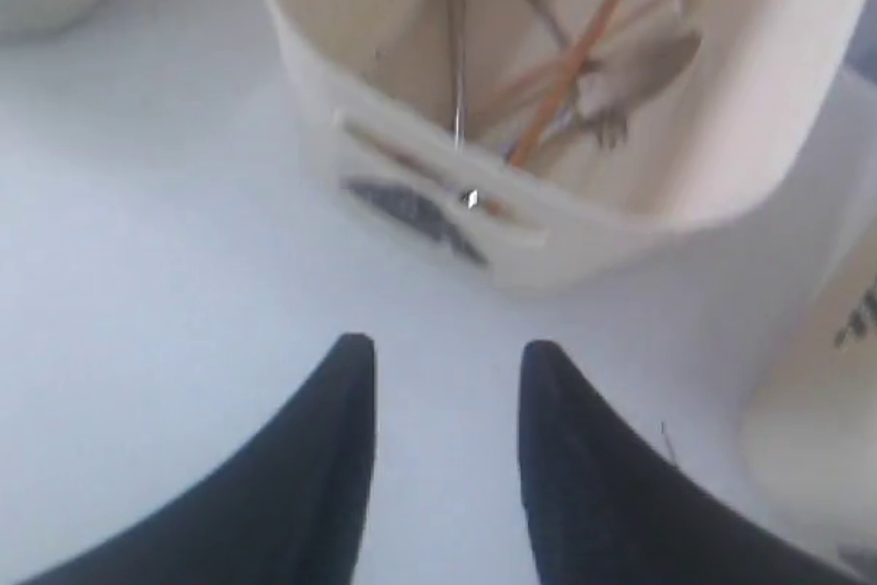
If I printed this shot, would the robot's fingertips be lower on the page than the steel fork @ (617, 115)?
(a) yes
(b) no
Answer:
a
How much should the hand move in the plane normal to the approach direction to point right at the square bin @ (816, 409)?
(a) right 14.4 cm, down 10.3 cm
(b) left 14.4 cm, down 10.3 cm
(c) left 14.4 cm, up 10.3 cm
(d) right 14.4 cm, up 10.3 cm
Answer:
a
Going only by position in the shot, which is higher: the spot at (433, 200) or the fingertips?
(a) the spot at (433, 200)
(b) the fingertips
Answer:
a
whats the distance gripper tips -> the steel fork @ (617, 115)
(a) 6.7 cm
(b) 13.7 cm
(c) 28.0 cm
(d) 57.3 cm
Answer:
c
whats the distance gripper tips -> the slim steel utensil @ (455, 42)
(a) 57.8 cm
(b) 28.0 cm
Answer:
b
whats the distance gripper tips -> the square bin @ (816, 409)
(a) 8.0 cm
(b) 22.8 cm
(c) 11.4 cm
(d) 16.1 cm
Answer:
b
